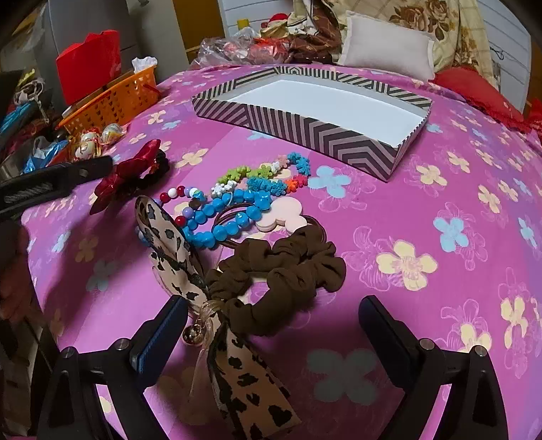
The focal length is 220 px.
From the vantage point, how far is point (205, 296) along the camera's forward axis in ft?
0.358

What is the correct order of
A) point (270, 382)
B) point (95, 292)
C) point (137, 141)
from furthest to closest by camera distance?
point (137, 141) > point (95, 292) > point (270, 382)

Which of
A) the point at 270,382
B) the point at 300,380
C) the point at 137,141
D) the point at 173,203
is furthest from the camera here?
the point at 137,141

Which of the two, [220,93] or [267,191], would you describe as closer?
[267,191]

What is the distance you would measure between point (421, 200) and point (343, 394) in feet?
0.531

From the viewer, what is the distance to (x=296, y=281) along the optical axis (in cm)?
10.3

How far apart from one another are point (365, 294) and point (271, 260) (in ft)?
0.199

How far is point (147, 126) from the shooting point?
0.374 meters

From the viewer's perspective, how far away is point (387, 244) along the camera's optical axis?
13.6cm

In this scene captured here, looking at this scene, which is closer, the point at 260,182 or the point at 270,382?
the point at 270,382

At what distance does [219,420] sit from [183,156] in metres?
0.267

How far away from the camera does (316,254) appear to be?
12.1 centimetres

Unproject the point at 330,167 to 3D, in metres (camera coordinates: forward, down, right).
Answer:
(0.197, -0.050, 0.055)

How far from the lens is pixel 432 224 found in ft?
0.464

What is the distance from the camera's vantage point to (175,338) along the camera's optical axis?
0.085 m

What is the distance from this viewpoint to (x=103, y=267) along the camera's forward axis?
0.154m

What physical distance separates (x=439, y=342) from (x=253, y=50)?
106.2 cm

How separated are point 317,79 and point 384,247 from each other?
1.248 feet

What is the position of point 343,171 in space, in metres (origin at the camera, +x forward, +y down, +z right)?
(0.191, -0.045, 0.066)

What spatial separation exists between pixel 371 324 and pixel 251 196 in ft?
0.410

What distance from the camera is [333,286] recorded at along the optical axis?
0.381 ft

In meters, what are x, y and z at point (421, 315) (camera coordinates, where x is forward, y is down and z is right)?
(0.100, 0.055, 0.092)
